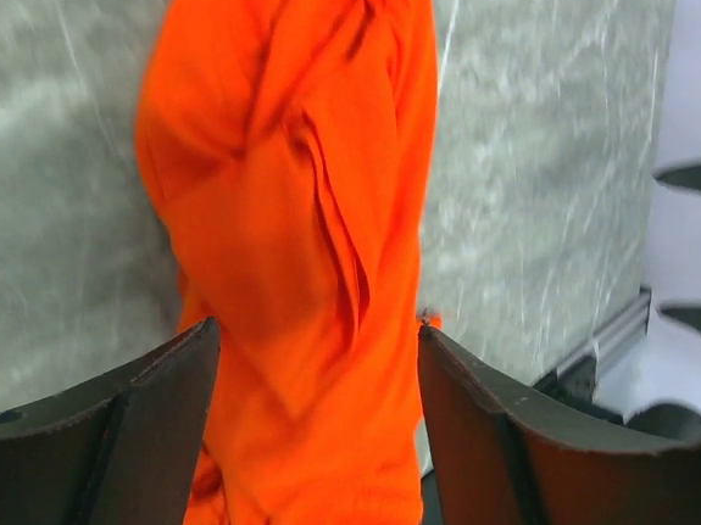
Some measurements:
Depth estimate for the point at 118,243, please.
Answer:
7.8 inches
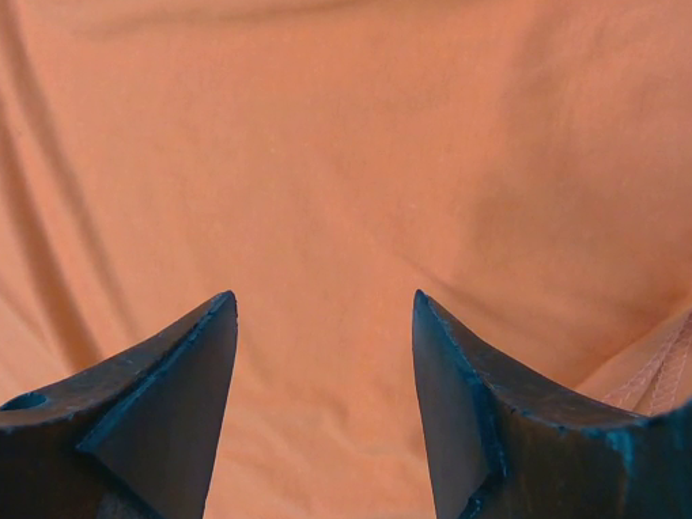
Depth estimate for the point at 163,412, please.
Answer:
3.6 inches
